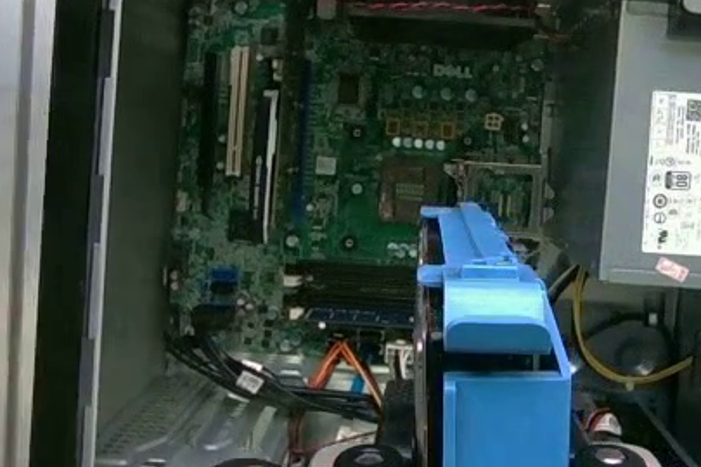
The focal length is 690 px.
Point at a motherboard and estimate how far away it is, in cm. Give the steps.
Location: (326, 130)
Opposite edges: (178, 163), (546, 191)
Span in pixels = √((546 − 178)² + (191 − 163)²) = 369 px
True span ≈ 24.7 cm
Depth = focal length × true span / span in pixels = 690 × 24.7 / 369 = 46.2 cm
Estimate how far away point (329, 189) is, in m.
0.467
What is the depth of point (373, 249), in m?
0.468
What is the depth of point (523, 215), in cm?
46.7
